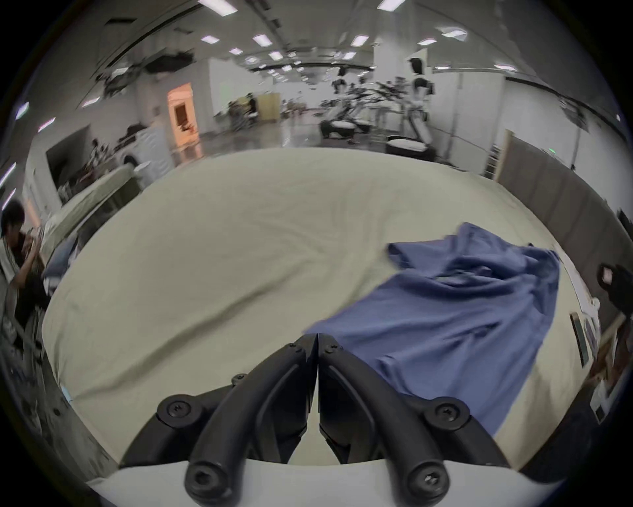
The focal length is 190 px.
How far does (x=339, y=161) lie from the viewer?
2.180ft

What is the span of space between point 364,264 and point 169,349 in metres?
0.293

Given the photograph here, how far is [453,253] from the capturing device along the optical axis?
268 mm

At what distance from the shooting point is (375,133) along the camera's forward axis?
3.972m

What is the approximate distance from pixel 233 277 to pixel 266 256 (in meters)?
0.060

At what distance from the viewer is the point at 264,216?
0.368 meters

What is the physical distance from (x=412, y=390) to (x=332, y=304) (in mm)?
134

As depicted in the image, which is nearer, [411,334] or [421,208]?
[411,334]

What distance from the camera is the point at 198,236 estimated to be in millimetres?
322

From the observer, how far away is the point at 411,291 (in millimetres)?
229

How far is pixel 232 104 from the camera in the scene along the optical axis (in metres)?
4.486

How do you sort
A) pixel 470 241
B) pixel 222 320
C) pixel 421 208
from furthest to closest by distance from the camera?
pixel 421 208
pixel 470 241
pixel 222 320

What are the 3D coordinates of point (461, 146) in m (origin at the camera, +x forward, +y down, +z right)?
(2.119, -1.756, 2.354)

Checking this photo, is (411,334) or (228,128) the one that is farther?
(228,128)

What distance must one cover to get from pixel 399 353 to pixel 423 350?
2.8cm

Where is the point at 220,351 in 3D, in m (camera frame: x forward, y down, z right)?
(0.173, 0.108, -0.108)

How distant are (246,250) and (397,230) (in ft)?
0.914

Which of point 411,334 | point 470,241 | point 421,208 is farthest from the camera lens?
point 421,208

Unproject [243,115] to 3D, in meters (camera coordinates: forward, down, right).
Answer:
(4.946, -4.743, -2.521)

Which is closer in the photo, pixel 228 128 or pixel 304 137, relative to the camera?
pixel 304 137

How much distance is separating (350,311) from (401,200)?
1.151ft

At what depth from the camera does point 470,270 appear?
240 mm

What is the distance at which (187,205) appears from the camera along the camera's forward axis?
0.427 m
